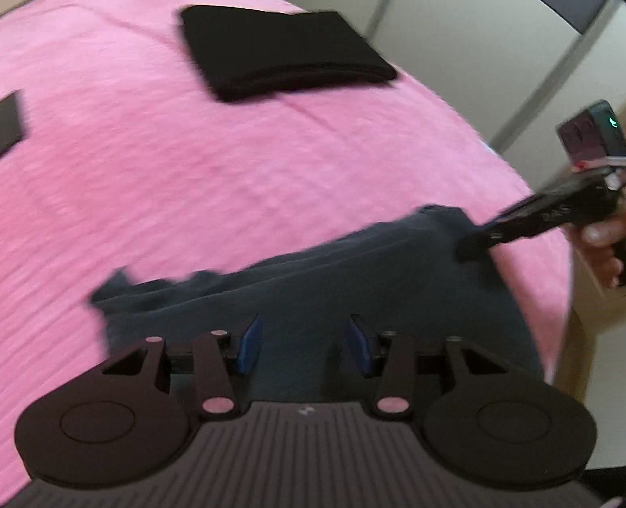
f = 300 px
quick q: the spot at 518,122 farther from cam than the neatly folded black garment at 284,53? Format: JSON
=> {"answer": true}
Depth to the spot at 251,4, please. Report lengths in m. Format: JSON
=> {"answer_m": 0.476}
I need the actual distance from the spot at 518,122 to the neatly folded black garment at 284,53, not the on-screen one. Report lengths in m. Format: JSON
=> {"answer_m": 1.201}
